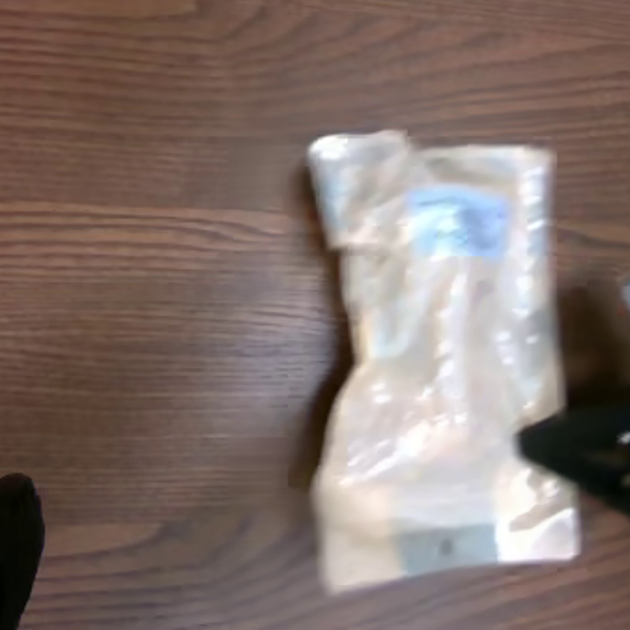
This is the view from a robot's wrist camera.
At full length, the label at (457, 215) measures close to 5.4 centimetres.
